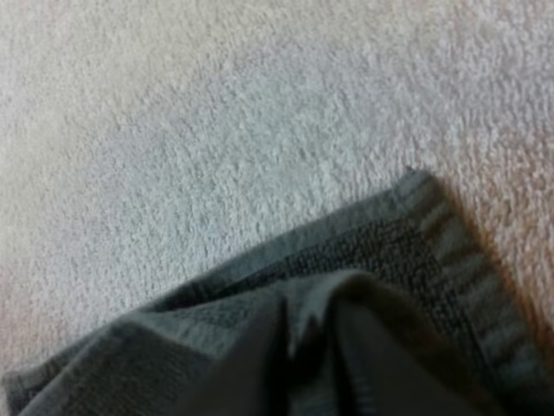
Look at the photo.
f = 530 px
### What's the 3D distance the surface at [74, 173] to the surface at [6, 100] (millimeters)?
72 millimeters

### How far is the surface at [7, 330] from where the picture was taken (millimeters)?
267 millimeters

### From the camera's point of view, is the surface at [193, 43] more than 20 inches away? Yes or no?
No

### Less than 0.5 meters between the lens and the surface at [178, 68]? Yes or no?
Yes

